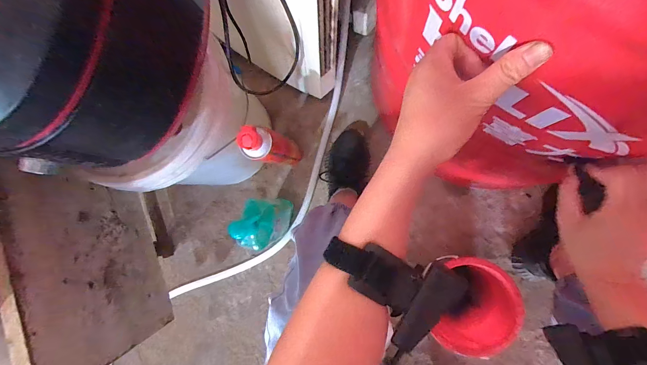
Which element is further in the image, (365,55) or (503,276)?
(365,55)

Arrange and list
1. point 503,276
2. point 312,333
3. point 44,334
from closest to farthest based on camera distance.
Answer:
point 312,333, point 44,334, point 503,276

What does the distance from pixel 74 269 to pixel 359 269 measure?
482 mm

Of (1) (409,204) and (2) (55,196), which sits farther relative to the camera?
(2) (55,196)

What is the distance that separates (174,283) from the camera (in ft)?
2.782

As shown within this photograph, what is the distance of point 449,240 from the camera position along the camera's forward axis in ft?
2.406

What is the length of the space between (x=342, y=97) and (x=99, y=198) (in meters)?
0.582

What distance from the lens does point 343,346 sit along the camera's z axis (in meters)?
0.207

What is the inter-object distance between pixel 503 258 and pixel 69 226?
887 mm

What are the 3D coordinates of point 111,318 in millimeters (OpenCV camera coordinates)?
(-359, 230, 506)

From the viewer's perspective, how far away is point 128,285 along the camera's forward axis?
0.566 meters

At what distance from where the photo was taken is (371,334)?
0.214m

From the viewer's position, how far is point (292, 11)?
0.527m

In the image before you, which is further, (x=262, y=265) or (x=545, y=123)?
(x=262, y=265)

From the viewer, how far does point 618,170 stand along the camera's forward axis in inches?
10.79

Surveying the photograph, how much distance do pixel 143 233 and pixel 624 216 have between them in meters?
0.789

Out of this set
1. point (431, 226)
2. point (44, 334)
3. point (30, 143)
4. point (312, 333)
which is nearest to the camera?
point (312, 333)

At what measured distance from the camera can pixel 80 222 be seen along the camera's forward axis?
50.4 centimetres

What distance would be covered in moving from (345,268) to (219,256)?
0.728 meters

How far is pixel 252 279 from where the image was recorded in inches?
31.74

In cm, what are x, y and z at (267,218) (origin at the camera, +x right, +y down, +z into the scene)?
(-11.3, 7.4, 60.9)

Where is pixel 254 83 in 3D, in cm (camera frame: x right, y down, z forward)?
(-18.7, -26.6, 80.6)

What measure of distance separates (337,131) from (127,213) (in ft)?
1.703
